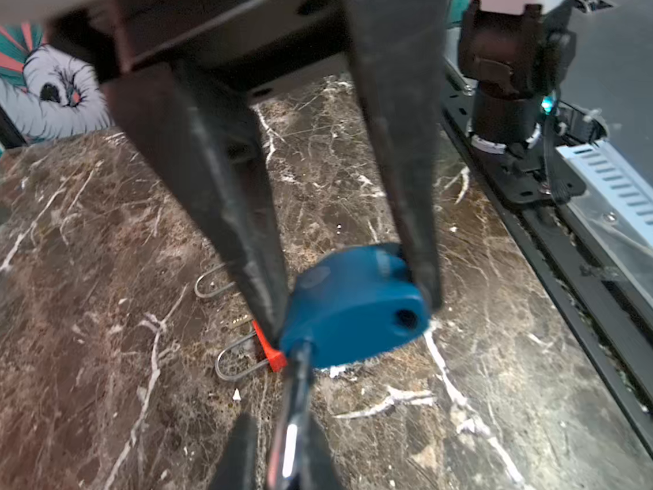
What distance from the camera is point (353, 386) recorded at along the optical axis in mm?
307

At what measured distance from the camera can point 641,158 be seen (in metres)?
0.418

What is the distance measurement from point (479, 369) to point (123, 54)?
0.993 feet

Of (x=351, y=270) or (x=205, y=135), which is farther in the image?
(x=351, y=270)

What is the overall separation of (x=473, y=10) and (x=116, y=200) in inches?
17.92

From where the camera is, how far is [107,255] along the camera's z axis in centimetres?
42.2

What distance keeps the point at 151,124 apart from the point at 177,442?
10.87 inches

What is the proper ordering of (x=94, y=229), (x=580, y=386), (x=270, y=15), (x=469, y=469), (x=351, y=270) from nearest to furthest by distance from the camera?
(x=270, y=15)
(x=351, y=270)
(x=469, y=469)
(x=580, y=386)
(x=94, y=229)

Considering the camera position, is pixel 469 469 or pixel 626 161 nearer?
pixel 469 469

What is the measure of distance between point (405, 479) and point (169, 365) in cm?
19.9

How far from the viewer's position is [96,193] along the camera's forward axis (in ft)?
1.631

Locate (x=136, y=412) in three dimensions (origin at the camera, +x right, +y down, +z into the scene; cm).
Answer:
(-15.5, 12.6, 30.7)

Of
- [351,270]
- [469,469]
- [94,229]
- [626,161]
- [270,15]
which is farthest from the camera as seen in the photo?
[94,229]

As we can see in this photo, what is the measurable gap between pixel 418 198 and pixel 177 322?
321 mm

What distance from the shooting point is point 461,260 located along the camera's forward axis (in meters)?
0.370

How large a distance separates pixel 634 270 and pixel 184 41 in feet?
1.252

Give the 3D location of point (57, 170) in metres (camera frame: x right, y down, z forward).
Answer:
(-0.422, -0.108, 0.547)

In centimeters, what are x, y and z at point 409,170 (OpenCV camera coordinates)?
(1.7, -1.6, 8.8)

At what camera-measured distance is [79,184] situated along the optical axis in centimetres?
51.8

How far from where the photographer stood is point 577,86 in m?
0.507

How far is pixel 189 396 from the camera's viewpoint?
312 millimetres

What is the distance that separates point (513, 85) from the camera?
373mm

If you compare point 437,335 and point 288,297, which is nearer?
point 288,297
